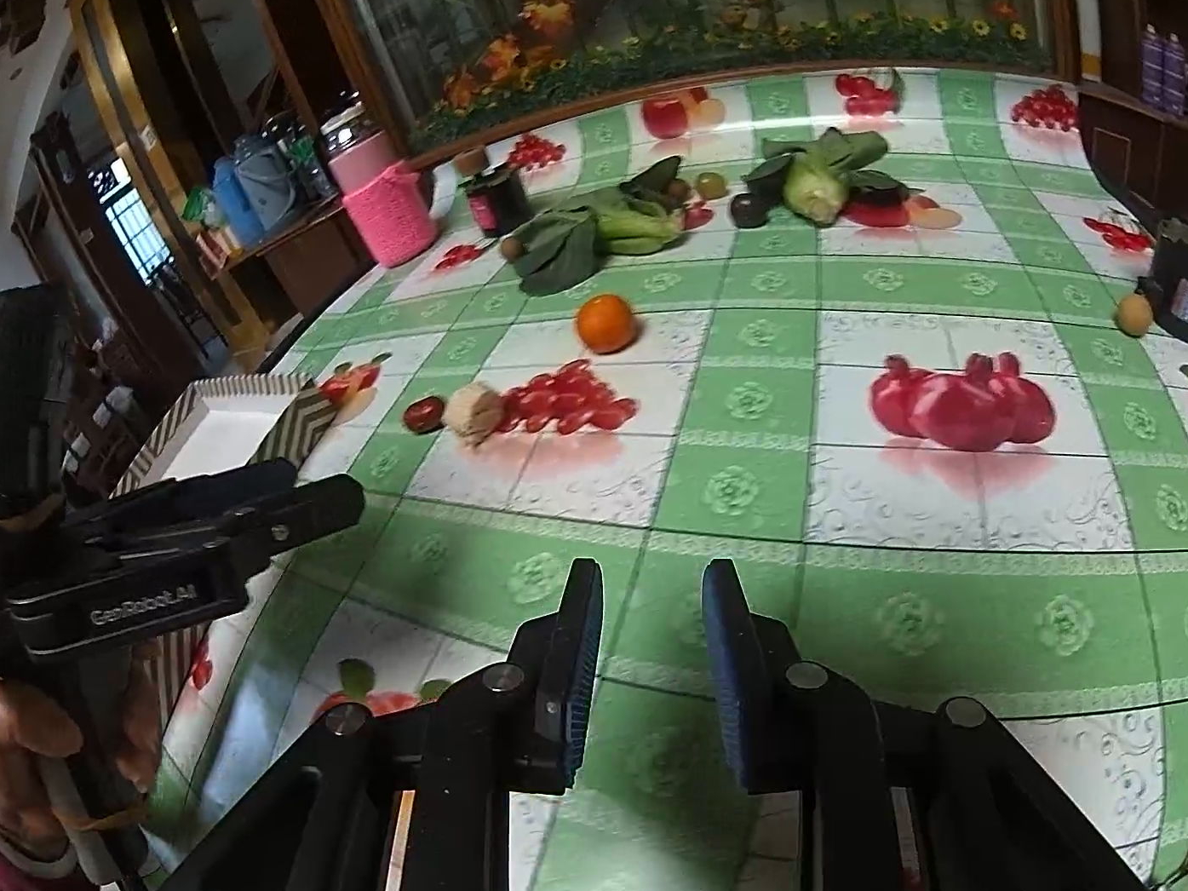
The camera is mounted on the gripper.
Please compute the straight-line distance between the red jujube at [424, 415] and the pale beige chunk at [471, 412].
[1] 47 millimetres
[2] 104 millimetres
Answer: 1
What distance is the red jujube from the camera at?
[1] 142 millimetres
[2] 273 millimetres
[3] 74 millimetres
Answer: 2
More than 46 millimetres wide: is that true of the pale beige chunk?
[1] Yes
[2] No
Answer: 2
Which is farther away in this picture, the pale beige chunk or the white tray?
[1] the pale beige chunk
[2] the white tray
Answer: 2
